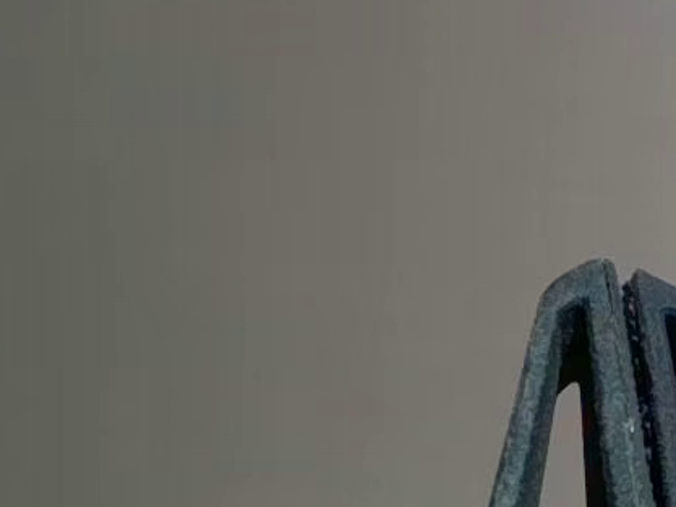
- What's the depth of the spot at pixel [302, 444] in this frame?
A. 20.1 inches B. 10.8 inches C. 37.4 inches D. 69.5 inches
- A
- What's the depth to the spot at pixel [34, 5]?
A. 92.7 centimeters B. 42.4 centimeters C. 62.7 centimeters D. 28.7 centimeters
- B
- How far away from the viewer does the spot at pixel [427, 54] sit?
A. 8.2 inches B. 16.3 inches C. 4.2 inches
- B
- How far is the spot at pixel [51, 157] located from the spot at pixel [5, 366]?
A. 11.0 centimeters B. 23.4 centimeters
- A
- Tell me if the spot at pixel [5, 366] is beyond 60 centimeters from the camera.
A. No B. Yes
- A
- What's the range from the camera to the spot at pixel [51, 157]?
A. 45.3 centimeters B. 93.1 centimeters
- A
